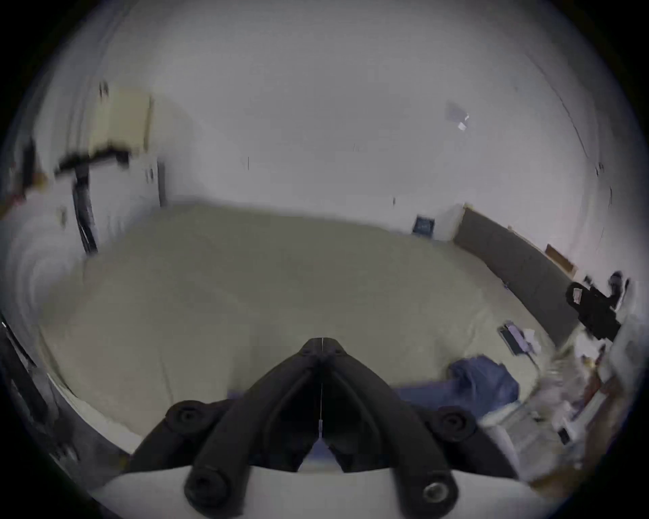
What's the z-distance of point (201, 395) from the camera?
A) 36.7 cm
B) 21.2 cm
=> B
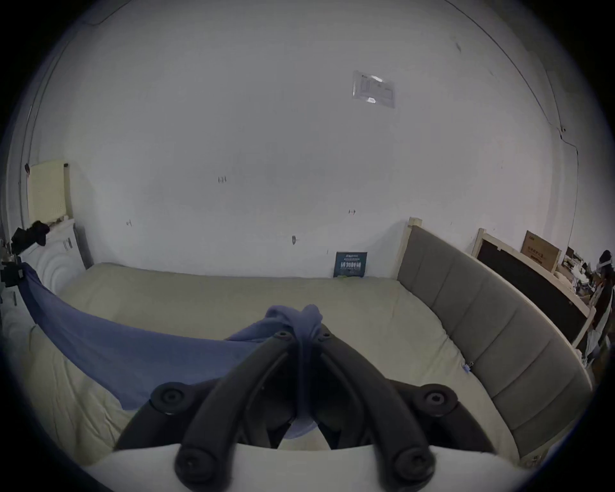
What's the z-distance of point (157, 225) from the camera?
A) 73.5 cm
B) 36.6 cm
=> A
